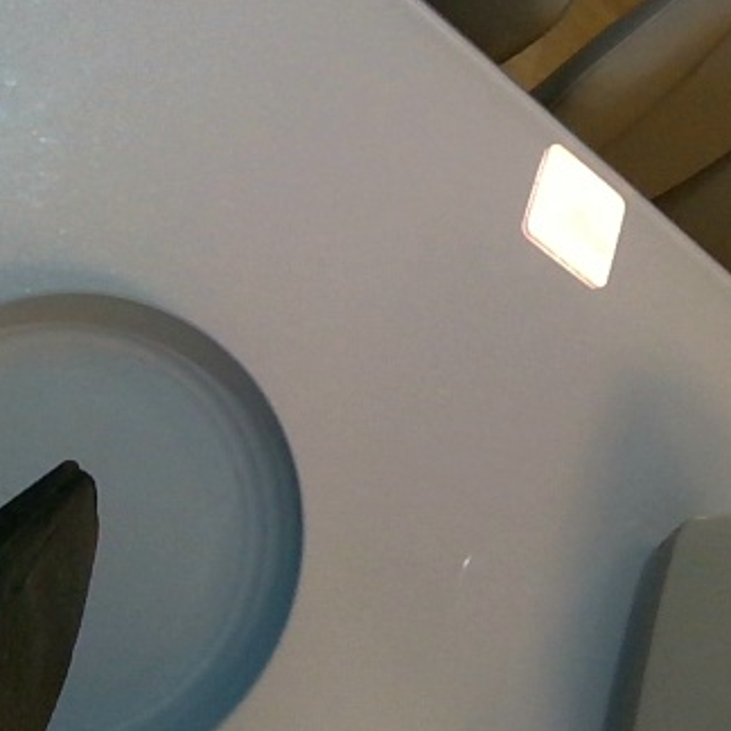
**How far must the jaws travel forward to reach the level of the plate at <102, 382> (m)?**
0.257 meters

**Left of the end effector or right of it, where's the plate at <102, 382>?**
left

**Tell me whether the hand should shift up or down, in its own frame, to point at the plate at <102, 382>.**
down

